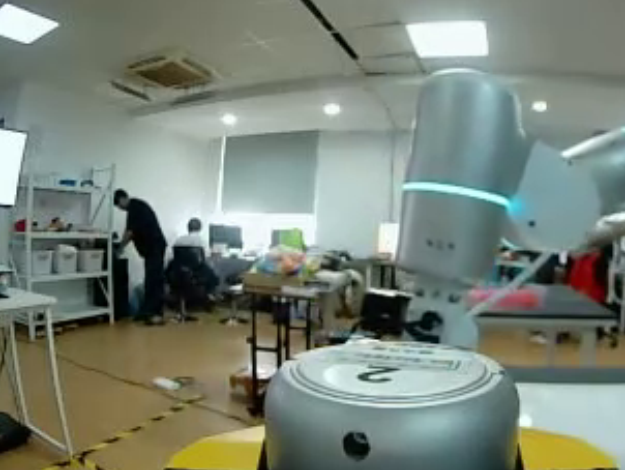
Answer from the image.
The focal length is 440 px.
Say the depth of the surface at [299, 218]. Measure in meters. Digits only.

5.37

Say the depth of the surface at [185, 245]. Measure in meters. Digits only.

5.39

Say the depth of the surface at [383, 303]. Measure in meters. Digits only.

0.39

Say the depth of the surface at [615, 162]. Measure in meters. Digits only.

0.37

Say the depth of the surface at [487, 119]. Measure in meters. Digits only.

0.34

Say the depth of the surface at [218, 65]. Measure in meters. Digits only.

3.94

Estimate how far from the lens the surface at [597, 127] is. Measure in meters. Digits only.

4.37

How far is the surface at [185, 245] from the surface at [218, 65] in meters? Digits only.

2.35

